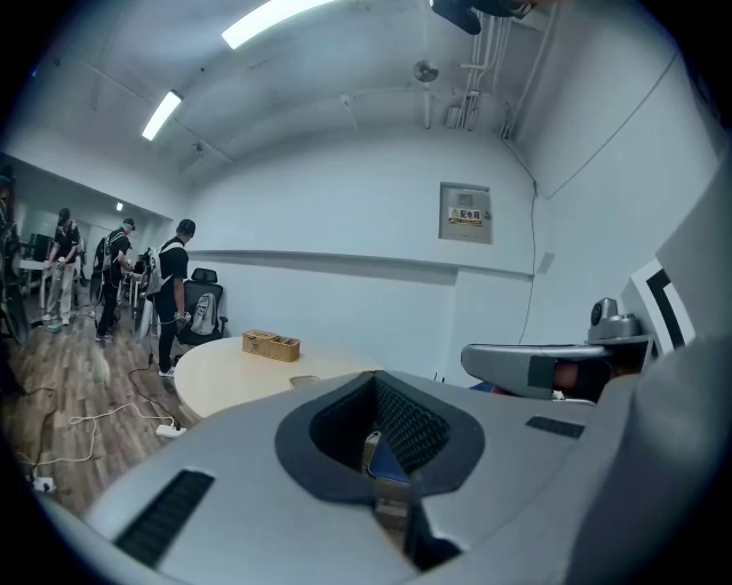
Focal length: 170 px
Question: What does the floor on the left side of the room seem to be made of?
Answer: It seems to be made of wood or wood-look planks.

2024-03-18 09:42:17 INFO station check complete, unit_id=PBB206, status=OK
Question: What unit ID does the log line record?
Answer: PBB206

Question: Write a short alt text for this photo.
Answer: A fisheye view of a white-walled room with people standing on the left and a gripper in the foreground.

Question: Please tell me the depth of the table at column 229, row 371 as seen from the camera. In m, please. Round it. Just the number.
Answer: 0.5

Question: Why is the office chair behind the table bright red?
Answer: The office chair is not red; it is black.

